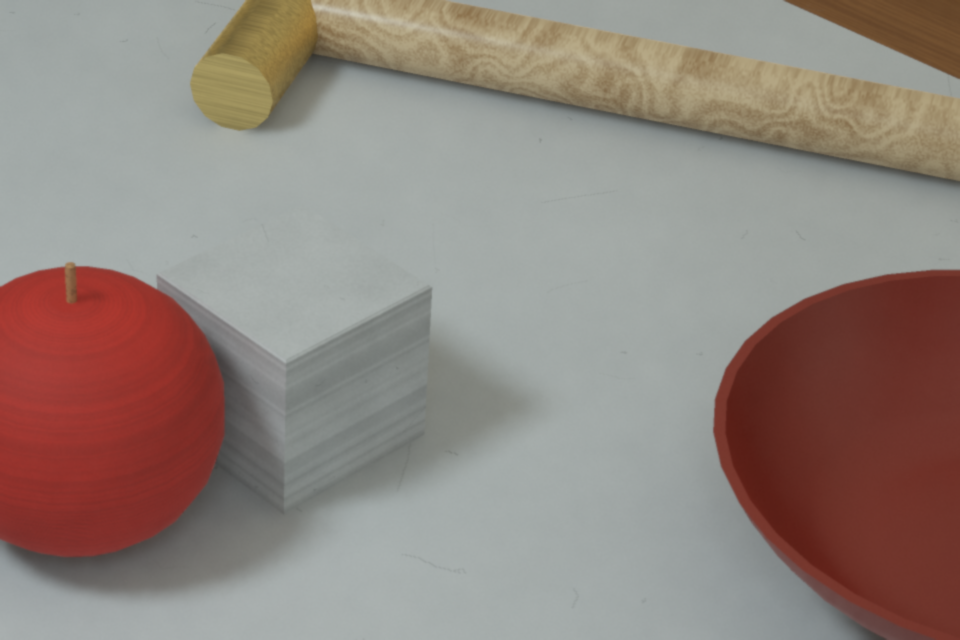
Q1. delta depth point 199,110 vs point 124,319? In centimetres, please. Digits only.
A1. 19.9

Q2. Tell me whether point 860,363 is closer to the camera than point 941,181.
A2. yes

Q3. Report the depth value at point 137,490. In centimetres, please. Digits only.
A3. 60.1

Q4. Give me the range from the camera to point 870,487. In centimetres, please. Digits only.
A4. 66.6

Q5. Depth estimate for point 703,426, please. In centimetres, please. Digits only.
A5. 68.9

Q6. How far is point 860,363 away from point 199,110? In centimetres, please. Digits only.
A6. 23.7

